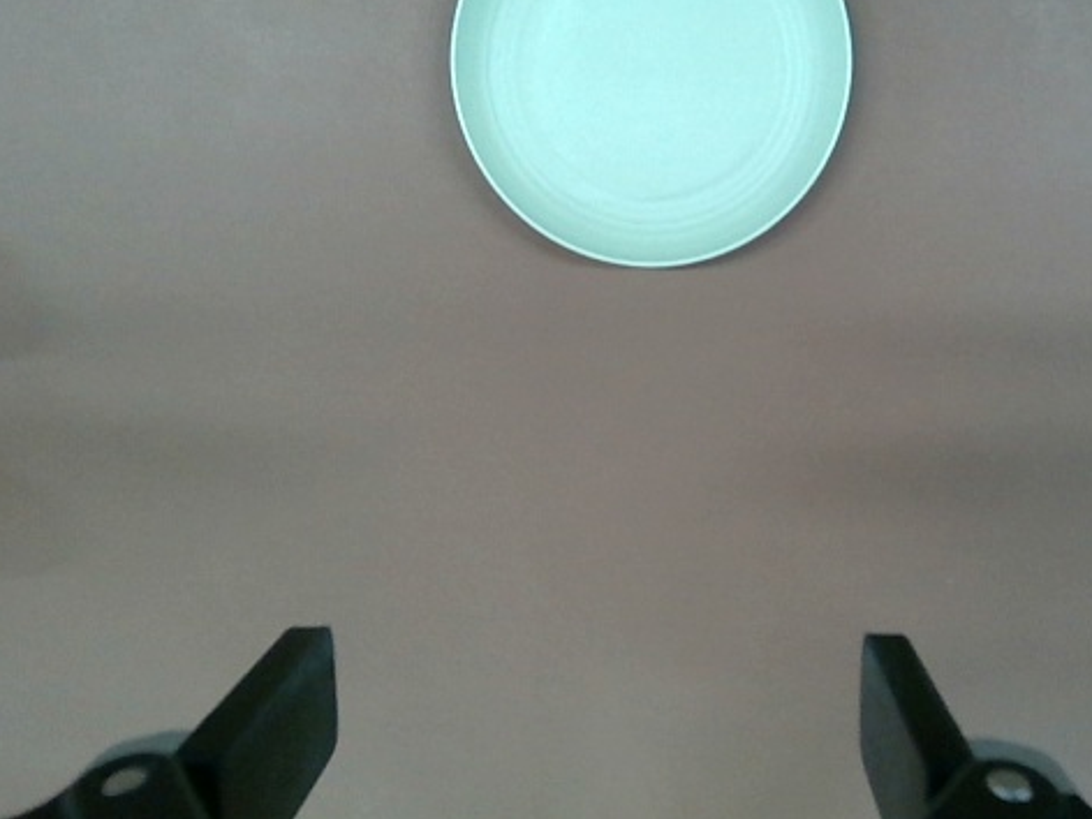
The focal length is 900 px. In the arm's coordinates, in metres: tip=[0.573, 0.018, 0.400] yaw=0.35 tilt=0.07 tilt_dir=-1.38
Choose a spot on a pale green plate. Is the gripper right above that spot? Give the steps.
Pale green plate: at (651, 58)
Where the gripper would land: (648, 306)
Gap right in the image ≈ 0.004 m
Gap up in the image ≈ 0.148 m
Image right, in the arm's axes = (cos(yaw), sin(yaw)) = (cos(0.35), sin(0.35)) = (0.939, 0.343)
Image up, in the arm's axes = (-sin(yaw), cos(yaw)) = (-0.343, 0.939)
Move = gap right * image right + gap up * image up = 0.004 * (0.939, 0.343) + 0.148 * (-0.343, 0.939) = (-0.047, 0.140) m
Goal = tip + move = (0.573, 0.018) + (-0.047, 0.140) = (0.526, 0.158) m
Length of the move = sqrt((-0.047)^2 + 0.140^2) = 0.148 m
Lined up (within 0.02 m)? 0.148 >= 0.02, so no
